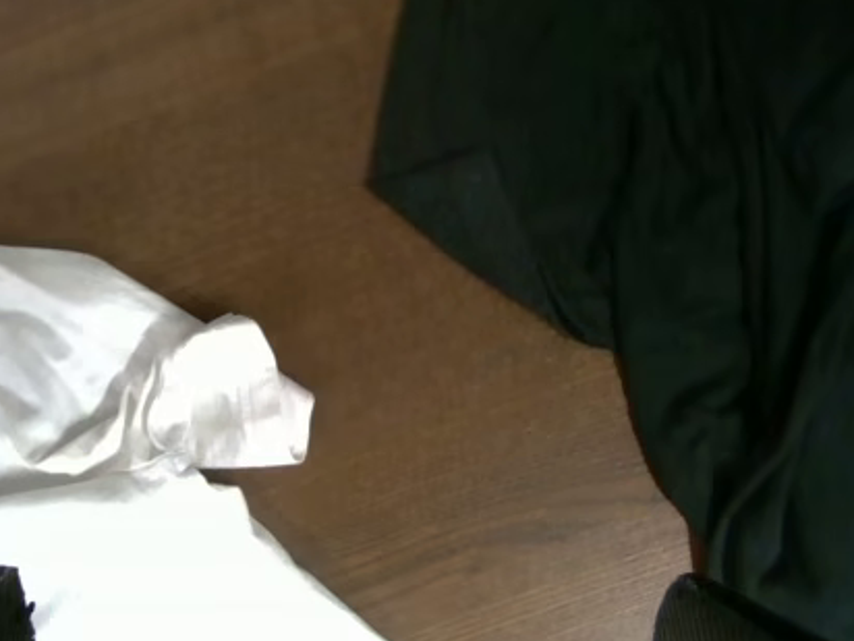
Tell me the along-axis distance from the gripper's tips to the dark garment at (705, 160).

26.7cm

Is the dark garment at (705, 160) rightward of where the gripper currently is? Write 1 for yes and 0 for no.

1

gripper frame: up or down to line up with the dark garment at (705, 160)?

up

